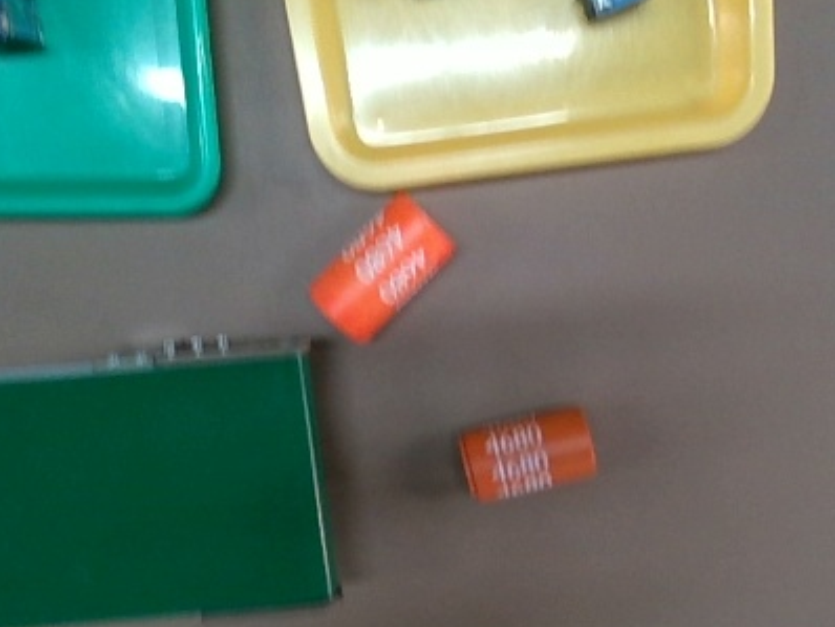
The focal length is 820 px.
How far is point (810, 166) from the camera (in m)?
0.50
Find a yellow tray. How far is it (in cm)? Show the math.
Location: (481, 76)
Edge pixels: (294, 52), (773, 52)
Size in the image = 773 − 294 = 479 px
True size ≈ 26.8 cm
Depth = focal length × true size ÷ size in the image = 820 × 26.8 ÷ 479 = 45.9 cm
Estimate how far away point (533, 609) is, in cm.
57.4
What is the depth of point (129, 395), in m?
0.44
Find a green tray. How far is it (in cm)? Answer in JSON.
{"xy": [97, 122], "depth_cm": 46.3}
